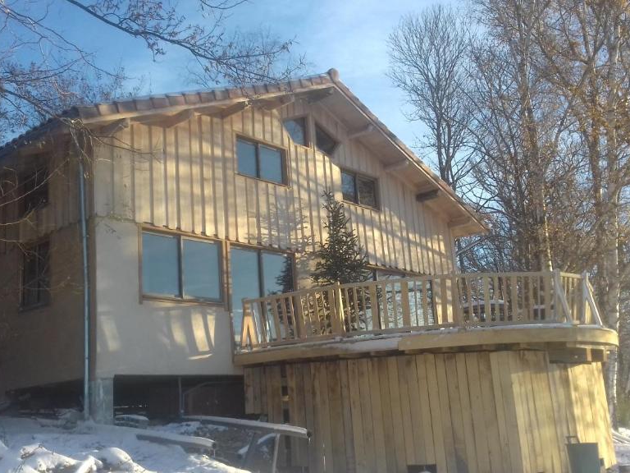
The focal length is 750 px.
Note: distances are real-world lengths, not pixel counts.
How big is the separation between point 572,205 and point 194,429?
41.0 feet

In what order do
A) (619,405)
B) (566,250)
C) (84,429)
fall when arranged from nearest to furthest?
(84,429)
(566,250)
(619,405)

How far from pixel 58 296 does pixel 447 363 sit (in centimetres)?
616

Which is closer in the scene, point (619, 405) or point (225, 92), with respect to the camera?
point (225, 92)

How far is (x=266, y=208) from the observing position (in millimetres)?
14123

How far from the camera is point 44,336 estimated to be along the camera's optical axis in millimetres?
12062

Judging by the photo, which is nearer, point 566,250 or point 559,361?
point 559,361

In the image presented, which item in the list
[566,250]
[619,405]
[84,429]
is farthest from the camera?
[619,405]

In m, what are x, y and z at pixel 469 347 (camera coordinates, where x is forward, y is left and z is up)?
(11.06, -2.29, -1.65)

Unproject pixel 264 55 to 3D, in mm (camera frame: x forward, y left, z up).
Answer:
(9478, 643, 2303)

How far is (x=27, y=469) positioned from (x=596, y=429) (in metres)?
8.94

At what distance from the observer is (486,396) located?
10911 millimetres

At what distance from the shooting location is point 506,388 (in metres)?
10.8

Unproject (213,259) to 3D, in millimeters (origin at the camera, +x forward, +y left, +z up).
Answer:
(12895, 1757, -391)

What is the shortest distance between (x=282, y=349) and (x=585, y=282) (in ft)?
15.9

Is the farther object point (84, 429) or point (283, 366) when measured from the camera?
point (283, 366)

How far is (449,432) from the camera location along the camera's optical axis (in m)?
11.0

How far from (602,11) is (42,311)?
15.4 meters

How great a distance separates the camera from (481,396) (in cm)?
1093

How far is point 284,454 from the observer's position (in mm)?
12276

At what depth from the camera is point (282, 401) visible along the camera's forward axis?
12425mm

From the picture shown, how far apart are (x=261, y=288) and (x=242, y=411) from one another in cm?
229

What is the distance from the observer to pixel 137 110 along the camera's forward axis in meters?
11.6
